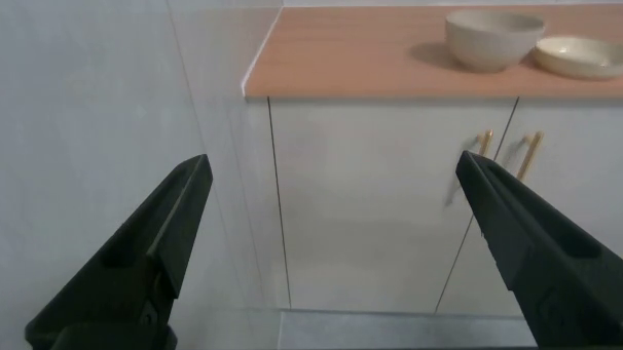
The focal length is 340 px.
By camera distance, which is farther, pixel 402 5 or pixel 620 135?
pixel 402 5

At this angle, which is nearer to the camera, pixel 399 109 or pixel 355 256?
pixel 399 109

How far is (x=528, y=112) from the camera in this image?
451 mm

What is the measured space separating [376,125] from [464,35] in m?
0.18

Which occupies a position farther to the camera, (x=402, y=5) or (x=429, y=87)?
(x=402, y=5)

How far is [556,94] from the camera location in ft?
1.44

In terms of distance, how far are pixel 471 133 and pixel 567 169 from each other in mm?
174

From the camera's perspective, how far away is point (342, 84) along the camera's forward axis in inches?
17.92

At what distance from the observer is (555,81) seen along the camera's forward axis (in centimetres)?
45.8

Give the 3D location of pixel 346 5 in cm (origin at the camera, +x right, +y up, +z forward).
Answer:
(9.0, 42.7, 84.6)

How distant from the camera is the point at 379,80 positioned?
46.5 cm

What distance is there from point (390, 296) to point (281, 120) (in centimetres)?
46.9

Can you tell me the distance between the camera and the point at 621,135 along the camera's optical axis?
467 millimetres

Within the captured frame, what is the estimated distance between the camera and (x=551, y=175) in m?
0.51

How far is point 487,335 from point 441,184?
1.756ft

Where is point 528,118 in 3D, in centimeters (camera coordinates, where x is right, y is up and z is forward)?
(29.9, 7.8, 45.7)

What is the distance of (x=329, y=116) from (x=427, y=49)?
265mm

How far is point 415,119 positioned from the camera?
1.531ft

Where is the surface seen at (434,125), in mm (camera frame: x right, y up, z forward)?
(173, 69, 471)

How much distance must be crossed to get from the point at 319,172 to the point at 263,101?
0.14m

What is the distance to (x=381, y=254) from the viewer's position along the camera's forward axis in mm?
641
